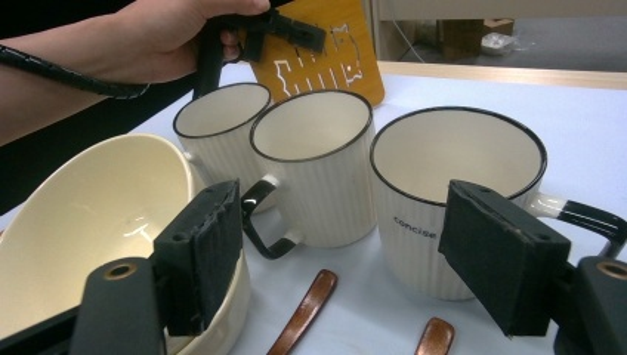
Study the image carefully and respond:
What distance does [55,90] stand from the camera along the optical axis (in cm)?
23.0

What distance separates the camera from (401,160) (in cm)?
22.0

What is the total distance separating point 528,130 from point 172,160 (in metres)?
0.20

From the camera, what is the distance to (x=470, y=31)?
1.78 m

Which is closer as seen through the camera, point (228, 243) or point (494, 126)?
point (228, 243)

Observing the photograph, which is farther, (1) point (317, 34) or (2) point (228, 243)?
(1) point (317, 34)

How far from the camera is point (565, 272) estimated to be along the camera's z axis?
0.07 m

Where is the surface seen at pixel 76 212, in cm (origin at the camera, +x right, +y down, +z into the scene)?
(-14.7, 2.1, 19.8)

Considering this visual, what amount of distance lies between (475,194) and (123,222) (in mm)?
218

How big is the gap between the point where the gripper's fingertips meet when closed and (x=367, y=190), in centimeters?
11.8

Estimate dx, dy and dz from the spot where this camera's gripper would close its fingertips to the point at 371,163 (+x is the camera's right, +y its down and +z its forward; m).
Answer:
(0.024, -0.015, 0.067)

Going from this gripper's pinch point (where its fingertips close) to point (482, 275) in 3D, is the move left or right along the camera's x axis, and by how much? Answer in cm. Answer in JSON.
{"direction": "right", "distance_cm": 3.4}

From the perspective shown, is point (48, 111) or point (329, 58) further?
point (329, 58)

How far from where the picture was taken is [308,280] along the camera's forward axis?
0.24 metres

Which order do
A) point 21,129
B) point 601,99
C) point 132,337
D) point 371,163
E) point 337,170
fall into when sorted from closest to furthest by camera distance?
point 132,337 < point 371,163 < point 337,170 < point 21,129 < point 601,99

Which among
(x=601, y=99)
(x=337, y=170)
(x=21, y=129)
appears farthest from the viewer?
(x=601, y=99)

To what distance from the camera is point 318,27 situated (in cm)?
34.4

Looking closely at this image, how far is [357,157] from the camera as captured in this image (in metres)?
0.20

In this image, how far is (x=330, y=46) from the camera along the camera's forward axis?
1.164 ft

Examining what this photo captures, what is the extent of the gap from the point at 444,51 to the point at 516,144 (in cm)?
195.1

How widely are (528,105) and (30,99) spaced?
17.55 inches

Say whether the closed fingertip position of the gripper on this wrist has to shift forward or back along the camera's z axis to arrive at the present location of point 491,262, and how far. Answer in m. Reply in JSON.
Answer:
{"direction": "back", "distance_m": 0.036}

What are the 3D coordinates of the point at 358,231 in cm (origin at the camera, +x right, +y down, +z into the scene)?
(3.5, 4.1, 24.7)

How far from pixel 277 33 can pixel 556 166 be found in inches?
11.12

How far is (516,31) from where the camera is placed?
200.1 centimetres

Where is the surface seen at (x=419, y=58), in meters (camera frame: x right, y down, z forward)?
(0.651, -0.734, 1.966)

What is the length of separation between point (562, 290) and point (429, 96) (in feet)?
1.20
